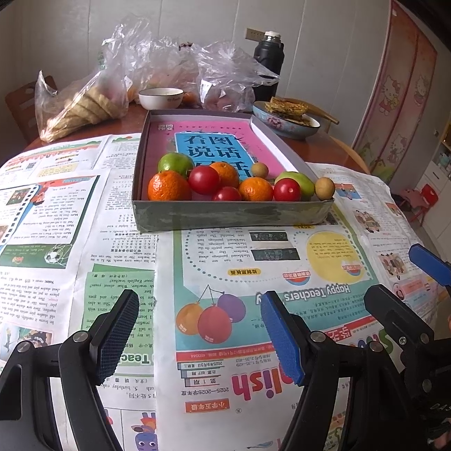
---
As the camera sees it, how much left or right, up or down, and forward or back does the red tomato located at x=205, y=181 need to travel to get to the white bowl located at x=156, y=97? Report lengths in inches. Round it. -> Left by 4in, then up by 11in, then forward by 8in.
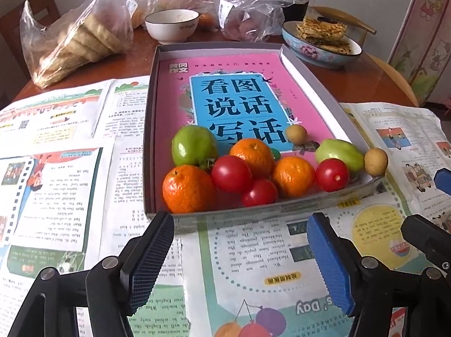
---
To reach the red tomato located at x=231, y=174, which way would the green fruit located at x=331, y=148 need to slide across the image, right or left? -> Left.
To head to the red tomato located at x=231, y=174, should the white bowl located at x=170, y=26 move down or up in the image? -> Down.
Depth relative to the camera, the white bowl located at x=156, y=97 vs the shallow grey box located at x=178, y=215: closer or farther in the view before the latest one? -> Farther.
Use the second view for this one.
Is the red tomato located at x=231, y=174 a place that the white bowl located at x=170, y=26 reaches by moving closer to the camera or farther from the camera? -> Closer.
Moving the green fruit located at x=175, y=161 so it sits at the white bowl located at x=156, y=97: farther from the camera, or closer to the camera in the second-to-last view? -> Farther.
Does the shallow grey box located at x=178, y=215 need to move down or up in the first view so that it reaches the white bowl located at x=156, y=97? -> Up.
